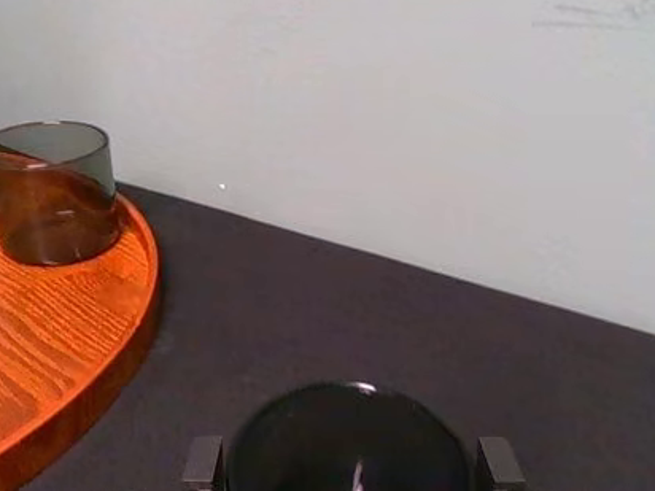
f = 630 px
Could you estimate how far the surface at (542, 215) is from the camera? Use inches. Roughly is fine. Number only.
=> 13
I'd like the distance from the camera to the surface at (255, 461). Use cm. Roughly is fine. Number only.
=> 18
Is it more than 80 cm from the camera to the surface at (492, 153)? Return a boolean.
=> false
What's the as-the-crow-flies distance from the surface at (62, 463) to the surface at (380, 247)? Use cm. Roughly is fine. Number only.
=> 22
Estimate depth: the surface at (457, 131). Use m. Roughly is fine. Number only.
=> 0.34
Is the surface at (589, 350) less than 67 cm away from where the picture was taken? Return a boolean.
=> true
